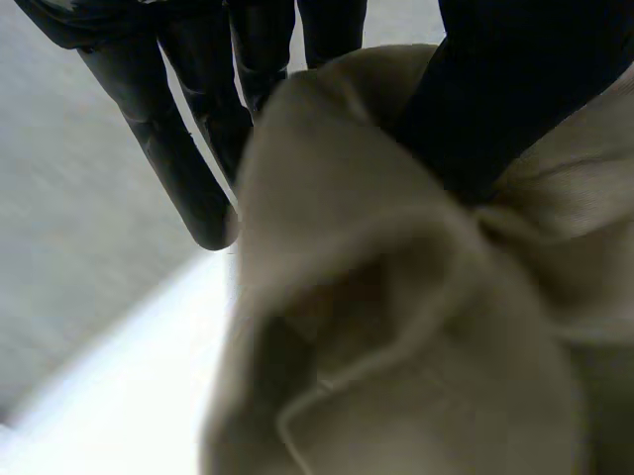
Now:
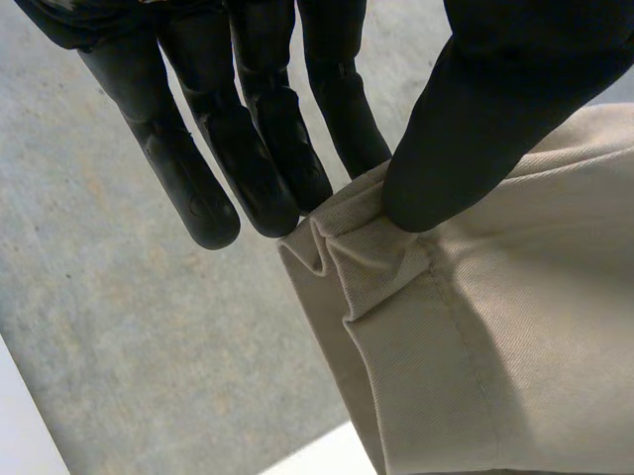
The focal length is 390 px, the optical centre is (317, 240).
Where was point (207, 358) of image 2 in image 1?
[13, 189]
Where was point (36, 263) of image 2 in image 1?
out of view
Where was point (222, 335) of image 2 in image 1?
[21, 156]
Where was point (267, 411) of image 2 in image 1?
[123, 236]
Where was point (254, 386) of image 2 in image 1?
[93, 211]
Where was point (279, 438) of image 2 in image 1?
[150, 264]
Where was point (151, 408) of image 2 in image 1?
out of view
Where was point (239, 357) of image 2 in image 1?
[58, 180]
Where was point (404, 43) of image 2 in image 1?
out of view
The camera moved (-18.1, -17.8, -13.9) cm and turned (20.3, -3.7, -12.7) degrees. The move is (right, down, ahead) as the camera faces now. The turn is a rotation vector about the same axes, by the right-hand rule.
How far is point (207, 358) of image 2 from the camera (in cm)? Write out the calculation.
Same point in image 1: (13, 189)
Lens distortion: small
Without the rotation = (13, 189) rotated by (-20.3, 3.7, 12.7) degrees = (57, 267)
Disparity in x = 57 − 207 = -150 px
Pixels from centre = 57 − 317 = -260 px
Depth = (focal length × move right − pixels from centre × move ahead) ÷ disparity = (390 × (-18.1) − (-260) × (-13.9)) ÷ (-150) = (-7059 − 3614) ÷ (-150) = -10673 ÷ (-150) = 71.2 cm
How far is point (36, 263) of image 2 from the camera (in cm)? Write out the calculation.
Same point in image 1: out of view, so can't triangulate
Estimated depth ≈ 64.1 cm
